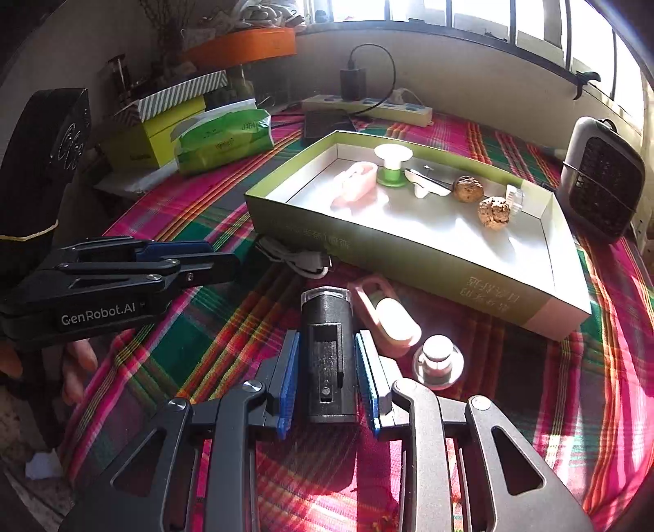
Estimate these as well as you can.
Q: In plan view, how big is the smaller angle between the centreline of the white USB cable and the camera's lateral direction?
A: 26 degrees
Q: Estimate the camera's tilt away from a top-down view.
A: 41 degrees
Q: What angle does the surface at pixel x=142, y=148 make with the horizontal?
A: 89 degrees
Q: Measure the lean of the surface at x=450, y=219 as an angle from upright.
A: 89 degrees
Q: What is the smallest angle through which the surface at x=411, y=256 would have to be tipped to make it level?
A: 90 degrees
